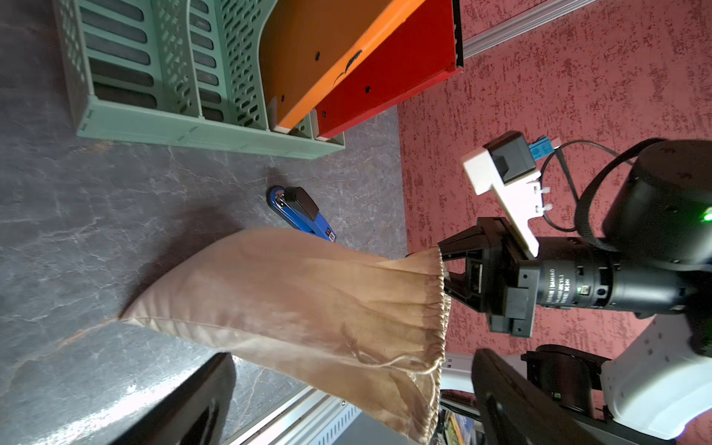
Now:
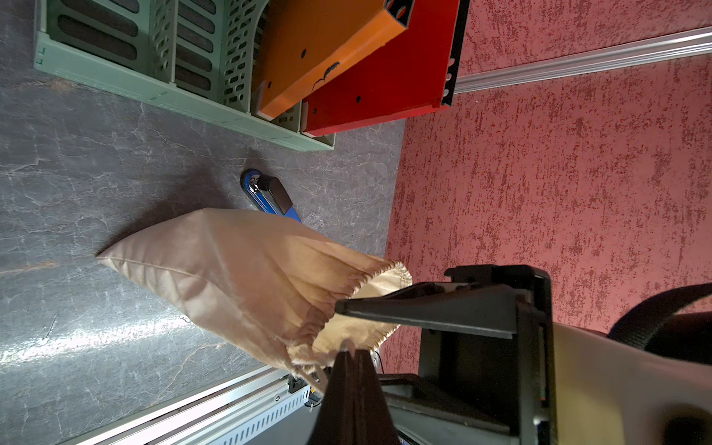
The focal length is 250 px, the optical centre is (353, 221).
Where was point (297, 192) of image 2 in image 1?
[317, 199]
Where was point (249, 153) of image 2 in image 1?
[268, 171]
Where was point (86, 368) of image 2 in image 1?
hidden
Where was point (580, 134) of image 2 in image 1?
[571, 74]
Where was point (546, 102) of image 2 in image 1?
[530, 53]
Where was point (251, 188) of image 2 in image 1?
[278, 204]
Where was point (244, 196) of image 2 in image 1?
[273, 213]
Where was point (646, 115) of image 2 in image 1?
[632, 38]
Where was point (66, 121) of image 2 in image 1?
[111, 178]
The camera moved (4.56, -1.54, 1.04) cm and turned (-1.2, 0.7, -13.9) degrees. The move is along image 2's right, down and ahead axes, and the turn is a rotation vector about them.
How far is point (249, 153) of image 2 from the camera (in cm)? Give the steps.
In image 1: (268, 171)
Lens distortion: small
With the camera's turn undone = (268, 171) rotated by (1.2, -0.7, 13.9) degrees = (279, 146)
Shift in x = 279 - 249 = 30 px
Pixels from centre = 279 - 353 = -74 px
Depth = (focal length * move right - pixels from centre * move ahead) / shift = (250 * 4.56 - (-74) * 1.04) / 30 = (1140 - (-76.96)) / 30 = 1216.96 / 30 = 40.6 cm
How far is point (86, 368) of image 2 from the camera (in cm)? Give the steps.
In image 1: hidden, so can't triangulate
Depth: about 28.5 cm
